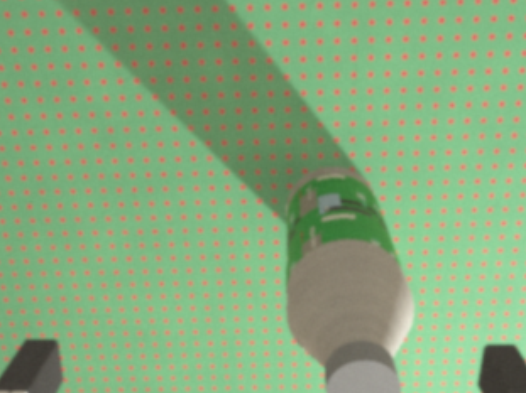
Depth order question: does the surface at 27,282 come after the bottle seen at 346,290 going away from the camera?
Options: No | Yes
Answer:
Yes
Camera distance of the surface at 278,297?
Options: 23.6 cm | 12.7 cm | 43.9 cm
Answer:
43.9 cm
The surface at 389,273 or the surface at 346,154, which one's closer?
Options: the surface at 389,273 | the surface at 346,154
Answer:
the surface at 389,273
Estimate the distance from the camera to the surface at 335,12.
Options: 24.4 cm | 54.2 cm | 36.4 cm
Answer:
36.4 cm
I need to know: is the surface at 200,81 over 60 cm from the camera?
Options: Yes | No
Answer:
No
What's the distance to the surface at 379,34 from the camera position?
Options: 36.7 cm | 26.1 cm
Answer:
36.7 cm
